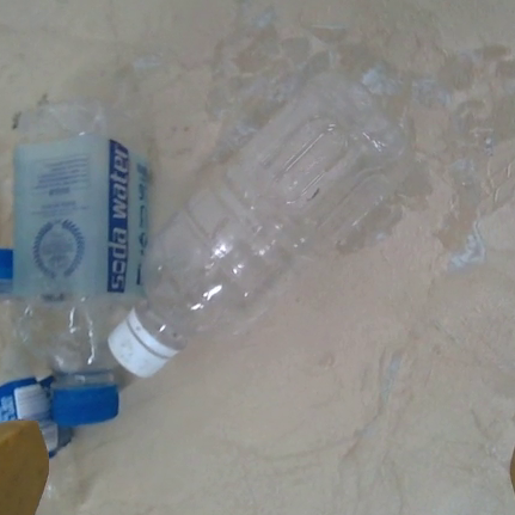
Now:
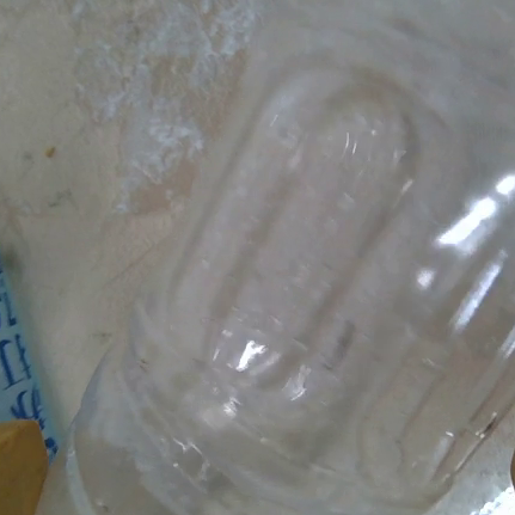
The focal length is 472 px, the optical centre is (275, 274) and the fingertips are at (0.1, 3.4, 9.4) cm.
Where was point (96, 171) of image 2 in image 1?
[205, 141]
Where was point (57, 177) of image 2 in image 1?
[186, 140]
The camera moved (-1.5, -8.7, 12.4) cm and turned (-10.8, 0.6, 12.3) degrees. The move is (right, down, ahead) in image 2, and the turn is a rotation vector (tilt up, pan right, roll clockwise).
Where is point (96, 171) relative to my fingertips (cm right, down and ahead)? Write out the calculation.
Match in image 1: (205, 141)
Lens distortion: small
Corrected for the turn = (205, 141) rotated by (10.8, -0.6, -12.3) degrees = (156, 59)
Shift in y = 59 - 171 = -112 px
Pixels from centre = 59 - 274 = -215 px
Depth = (focal length * move down - pixels from centre * move ahead) / shift = (472 * (-8.7) - (-215) * 12.4) / (-112) = (-4106.4 - (-2666)) / (-112) = -1440.4 / (-112) = 12.9 cm
Right of the camera = (x - centre x) * depth / focal length = (96 - 275) * 12.9 / 472 = -4.9 cm
Down from the camera = (y - centre y) * depth / focal length = (171 - 274) * 12.9 / 472 = -2.8 cm
From the fingertips = (right, down, depth) - fingertips = (-4.9, -2.8, 12.9) - (0.1, 3.4, 9.4) = (-5.0, -6.2, 3.5) cm
Would the fingertips close on that exact spot? no
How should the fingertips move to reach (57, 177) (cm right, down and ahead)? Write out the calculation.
Match in image 1: (186, 140)
Lens distortion: small
Corrected for the turn = (186, 140) rotated by (10.8, -0.6, -12.3) degrees = (136, 63)
Shift in y = 63 - 177 = -114 px
Pixels from centre = 63 - 274 = -211 px
Depth = (focal length * move down - pixels from centre * move ahead) / shift = (472 * (-8.7) - (-211) * 12.4) / (-114) = (-4106.4 - (-2616.4)) / (-114) = -1490 / (-114) = 13.1 cm
Right of the camera = (x - centre x) * depth / focal length = (57 - 275) * 13.1 / 472 = -6.1 cm
Down from the camera = (y - centre y) * depth / focal length = (177 - 274) * 13.1 / 472 = -2.7 cm
From the fingertips = (right, down, depth) - fingertips = (-6.1, -2.7, 13.1) - (0.1, 3.4, 9.4) = (-6.2, -6.1, 3.7) cm
Would the fingertips close on that exact spot? no
